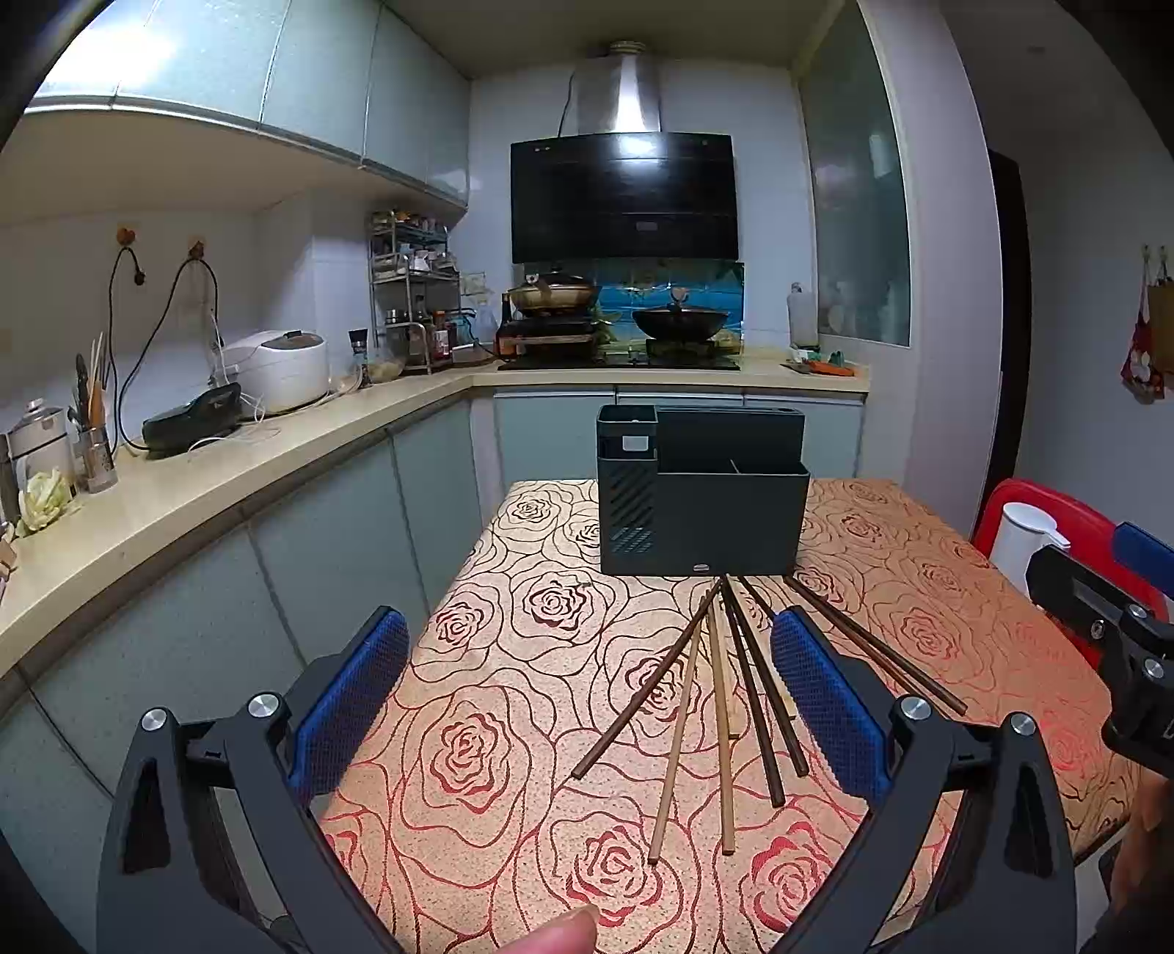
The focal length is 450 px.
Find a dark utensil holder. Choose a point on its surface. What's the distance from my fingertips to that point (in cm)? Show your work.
Where the fingertips would meet: pixel (585, 604), depth ≈ 13.1 cm
Dark utensil holder: pixel (698, 492), depth ≈ 41.8 cm
Forward = object depth − fingertip depth = 41.8 − 13.1 = 28.7 cm
Right of the fingertips ≈ 10.7 cm
Down from the fingertips ≈ -3.0 cm
Distance = √(forward² + right² + down²) = √(28.7² + 10.7² + (-3.0)²) = 30.8 cm
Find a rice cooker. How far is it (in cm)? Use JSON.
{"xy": [279, 369], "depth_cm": 87.8}
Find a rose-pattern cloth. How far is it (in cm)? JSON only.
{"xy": [458, 820], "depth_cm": 20.4}
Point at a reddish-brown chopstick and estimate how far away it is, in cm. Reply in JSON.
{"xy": [588, 759], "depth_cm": 24.6}
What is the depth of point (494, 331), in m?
1.751
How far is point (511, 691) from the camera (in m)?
0.312
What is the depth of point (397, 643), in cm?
10.1
